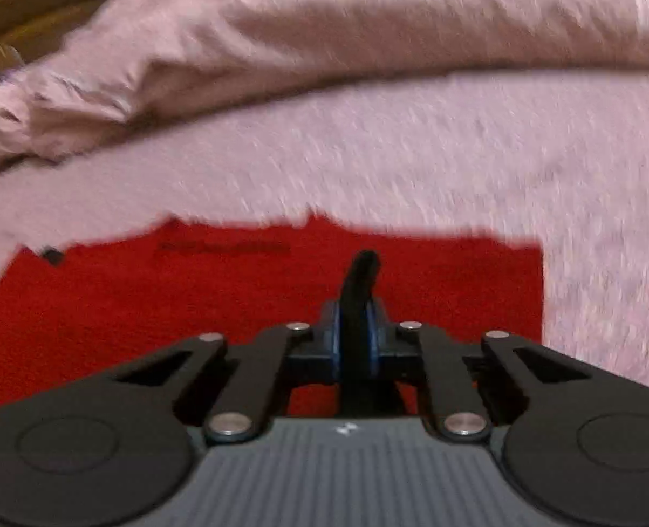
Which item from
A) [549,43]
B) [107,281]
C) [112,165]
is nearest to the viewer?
[107,281]

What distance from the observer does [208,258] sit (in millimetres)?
300

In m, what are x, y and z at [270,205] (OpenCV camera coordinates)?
(-0.048, -0.050, 0.346)

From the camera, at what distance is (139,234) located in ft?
1.10

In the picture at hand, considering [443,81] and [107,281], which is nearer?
[107,281]

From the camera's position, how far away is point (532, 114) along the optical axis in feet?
1.20

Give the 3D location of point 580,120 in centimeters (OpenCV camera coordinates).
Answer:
(26.8, -14.3, 33.8)

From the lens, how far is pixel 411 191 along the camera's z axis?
318 mm

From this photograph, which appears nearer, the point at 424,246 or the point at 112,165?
the point at 424,246

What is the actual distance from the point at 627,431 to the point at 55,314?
315 mm

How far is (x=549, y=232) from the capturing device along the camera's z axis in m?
0.24

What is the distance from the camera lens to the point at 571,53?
0.41 m

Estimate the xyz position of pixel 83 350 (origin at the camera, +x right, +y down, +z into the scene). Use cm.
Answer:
(-15.5, 6.0, 22.2)

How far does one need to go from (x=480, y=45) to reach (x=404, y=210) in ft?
1.01

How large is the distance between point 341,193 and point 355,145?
3.23 inches

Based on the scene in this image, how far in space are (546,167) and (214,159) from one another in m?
0.35

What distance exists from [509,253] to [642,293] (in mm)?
93

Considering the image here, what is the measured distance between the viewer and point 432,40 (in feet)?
1.47

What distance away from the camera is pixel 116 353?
0.22 m

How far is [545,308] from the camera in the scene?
0.656 ft

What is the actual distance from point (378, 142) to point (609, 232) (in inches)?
9.41

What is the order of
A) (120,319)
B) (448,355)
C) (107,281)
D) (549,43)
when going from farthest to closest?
(549,43) → (107,281) → (120,319) → (448,355)

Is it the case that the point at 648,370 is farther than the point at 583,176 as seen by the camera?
No
